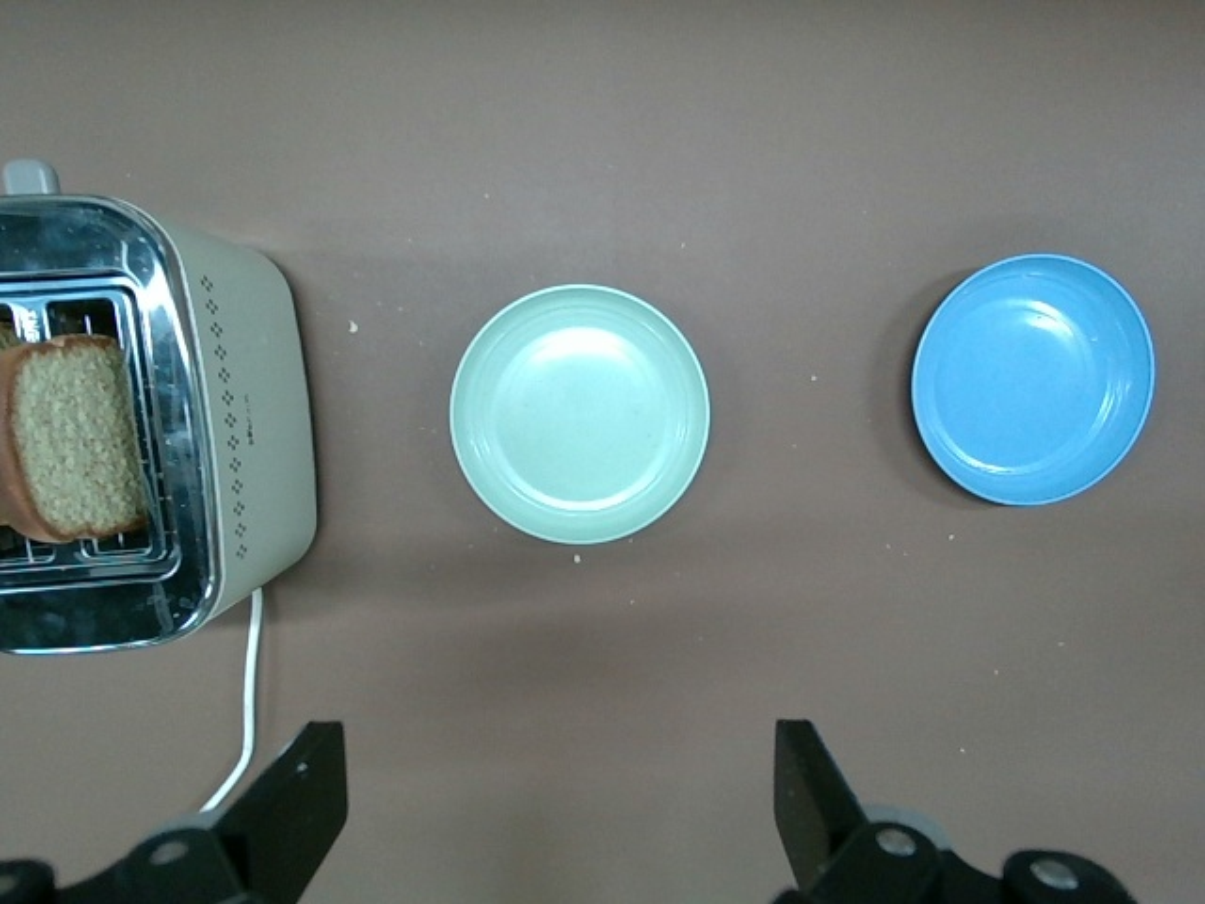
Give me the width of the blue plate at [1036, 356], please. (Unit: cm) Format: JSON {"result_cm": 19.3}
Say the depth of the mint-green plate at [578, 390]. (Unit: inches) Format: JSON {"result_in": 22.6}
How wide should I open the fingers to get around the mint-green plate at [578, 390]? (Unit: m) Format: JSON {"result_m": 0.198}
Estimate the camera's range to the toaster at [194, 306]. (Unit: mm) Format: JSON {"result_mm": 402}
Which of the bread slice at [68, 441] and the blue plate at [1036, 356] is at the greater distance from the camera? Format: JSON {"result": "blue plate"}
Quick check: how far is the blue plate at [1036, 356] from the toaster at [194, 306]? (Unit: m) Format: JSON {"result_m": 0.605}
